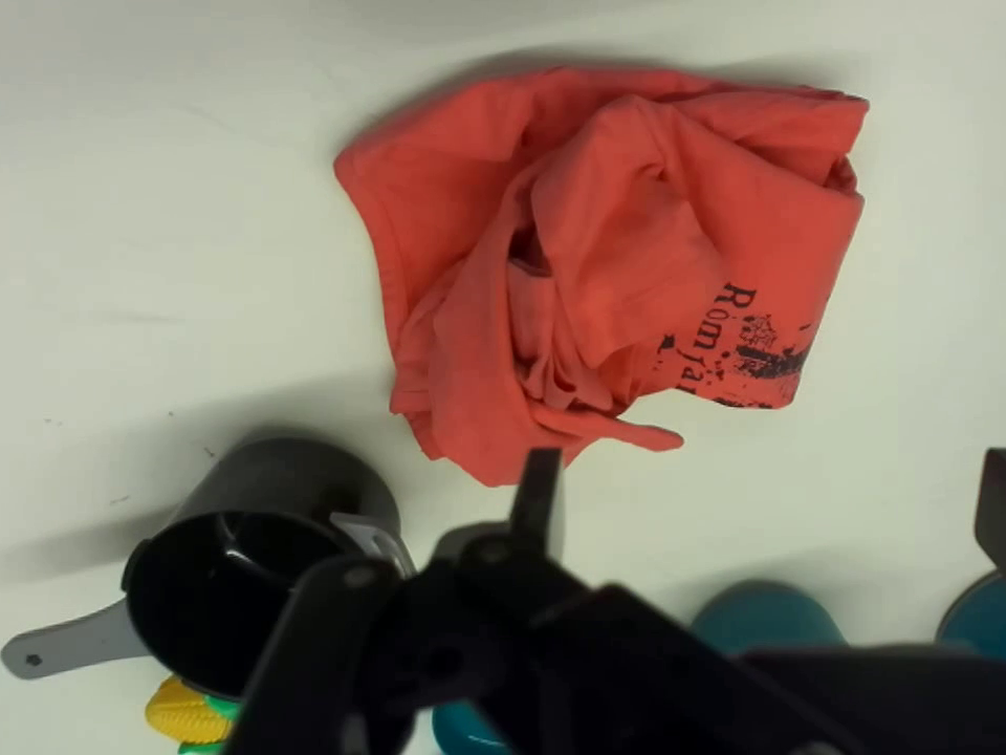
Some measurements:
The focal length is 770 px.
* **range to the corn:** 41.7 cm.
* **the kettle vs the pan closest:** The pan.
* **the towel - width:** 23.4 cm.
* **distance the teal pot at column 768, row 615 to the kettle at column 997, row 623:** 16.5 cm.
